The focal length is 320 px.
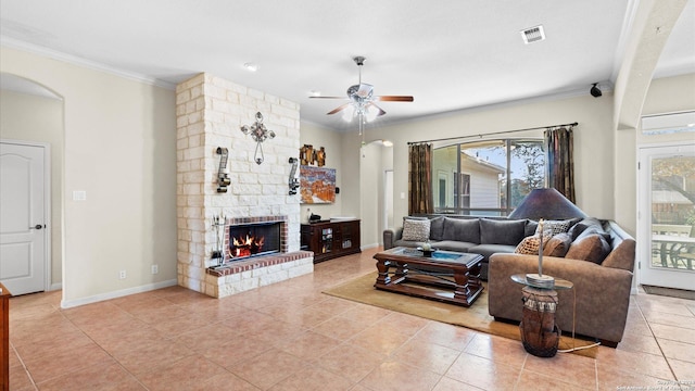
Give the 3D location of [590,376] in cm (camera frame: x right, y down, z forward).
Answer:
(170, 126, 224)

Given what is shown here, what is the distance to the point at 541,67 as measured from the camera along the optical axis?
4043 mm

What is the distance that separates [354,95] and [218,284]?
285 centimetres

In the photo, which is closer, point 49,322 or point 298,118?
point 49,322

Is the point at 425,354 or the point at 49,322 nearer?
the point at 425,354

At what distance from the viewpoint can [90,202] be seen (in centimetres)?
388

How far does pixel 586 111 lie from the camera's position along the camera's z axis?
4902mm

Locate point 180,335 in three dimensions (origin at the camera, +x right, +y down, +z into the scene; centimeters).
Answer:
(-153, 128, 295)

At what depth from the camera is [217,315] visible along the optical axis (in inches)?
135

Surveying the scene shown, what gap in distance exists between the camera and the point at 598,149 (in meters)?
4.83

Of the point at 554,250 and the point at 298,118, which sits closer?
the point at 554,250

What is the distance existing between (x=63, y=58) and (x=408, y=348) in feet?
15.7

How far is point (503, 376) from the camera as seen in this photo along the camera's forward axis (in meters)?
2.25

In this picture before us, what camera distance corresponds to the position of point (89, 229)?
3.87 m

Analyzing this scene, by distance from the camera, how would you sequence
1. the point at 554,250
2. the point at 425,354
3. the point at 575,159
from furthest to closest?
the point at 575,159 > the point at 554,250 > the point at 425,354

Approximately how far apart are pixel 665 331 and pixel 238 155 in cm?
514

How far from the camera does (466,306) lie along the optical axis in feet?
11.8

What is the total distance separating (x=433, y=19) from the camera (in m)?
2.93

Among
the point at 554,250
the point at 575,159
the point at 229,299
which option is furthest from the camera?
the point at 575,159

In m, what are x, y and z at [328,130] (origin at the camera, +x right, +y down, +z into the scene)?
(-0.44, -1.49, 7.39)

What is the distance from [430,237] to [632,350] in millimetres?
3358

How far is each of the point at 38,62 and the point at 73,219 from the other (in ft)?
5.81

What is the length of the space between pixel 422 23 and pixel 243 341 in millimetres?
3311
